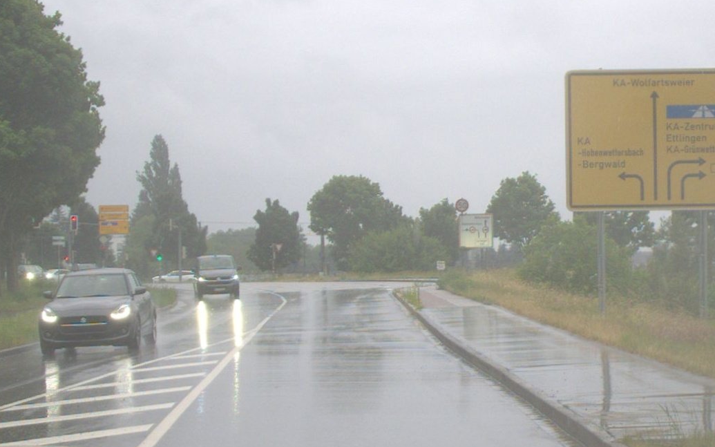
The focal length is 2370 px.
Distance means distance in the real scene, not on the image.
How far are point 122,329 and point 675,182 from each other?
11.2 meters

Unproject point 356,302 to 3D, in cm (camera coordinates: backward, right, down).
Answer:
(-4606, -2, 152)

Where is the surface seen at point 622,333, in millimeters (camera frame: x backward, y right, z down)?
(-35415, 3977, 1641)

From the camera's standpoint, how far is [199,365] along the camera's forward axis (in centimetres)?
3398

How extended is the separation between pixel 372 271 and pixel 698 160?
21.9 feet

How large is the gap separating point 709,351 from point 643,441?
13597 mm

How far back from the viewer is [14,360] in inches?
1612

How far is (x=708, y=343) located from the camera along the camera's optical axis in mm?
31771

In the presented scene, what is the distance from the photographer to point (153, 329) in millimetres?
42380

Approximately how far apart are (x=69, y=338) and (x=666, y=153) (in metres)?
12.7

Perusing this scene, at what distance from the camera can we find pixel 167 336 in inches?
1689

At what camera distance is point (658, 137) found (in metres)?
45.8

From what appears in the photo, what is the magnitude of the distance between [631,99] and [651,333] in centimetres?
1306

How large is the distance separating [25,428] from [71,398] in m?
5.77

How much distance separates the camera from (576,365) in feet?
151

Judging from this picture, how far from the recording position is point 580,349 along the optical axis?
45.8 m

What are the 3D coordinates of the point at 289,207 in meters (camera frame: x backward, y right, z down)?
(-46.03, -1.31, -0.31)

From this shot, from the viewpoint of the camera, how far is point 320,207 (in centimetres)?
4610
